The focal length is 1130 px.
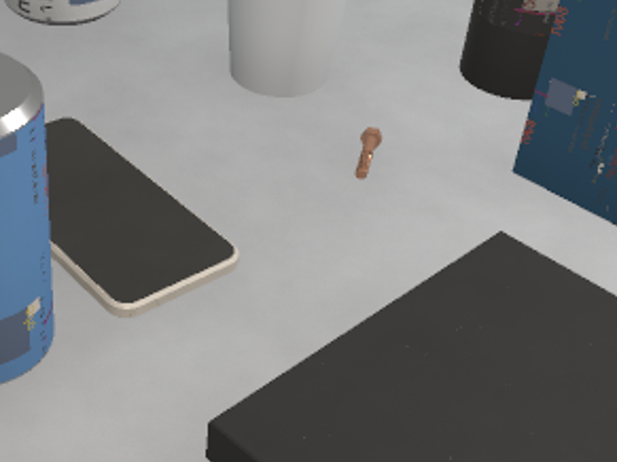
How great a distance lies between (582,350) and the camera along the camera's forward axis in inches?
18.28

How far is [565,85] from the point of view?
1.832ft

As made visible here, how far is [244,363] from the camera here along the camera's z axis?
18.35 inches

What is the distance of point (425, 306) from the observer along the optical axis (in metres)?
0.475

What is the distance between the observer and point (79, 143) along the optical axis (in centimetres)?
56.7

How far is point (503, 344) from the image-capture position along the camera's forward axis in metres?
0.462

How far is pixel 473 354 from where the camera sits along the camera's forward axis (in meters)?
0.455

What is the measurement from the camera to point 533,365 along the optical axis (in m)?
0.454

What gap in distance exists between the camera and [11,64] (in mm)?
400
